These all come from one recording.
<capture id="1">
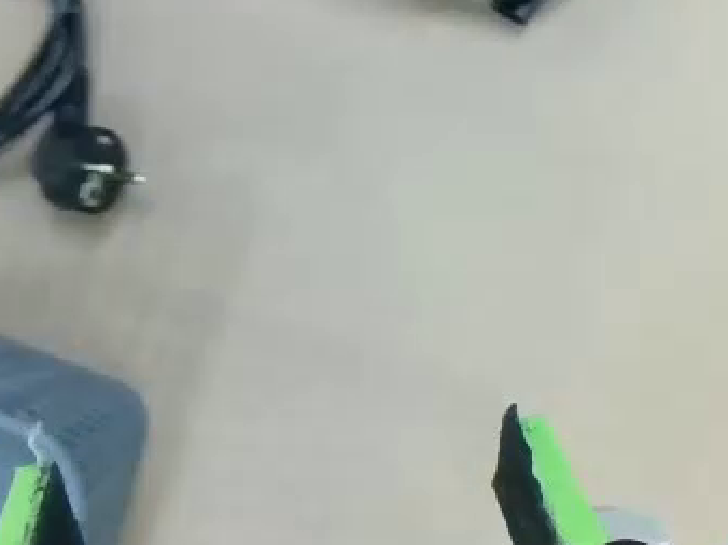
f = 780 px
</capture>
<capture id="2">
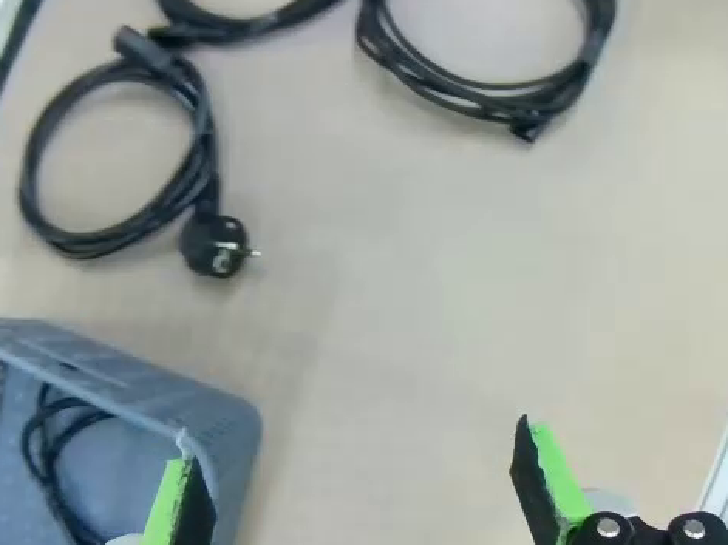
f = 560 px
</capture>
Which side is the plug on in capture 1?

Left

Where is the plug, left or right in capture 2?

Left

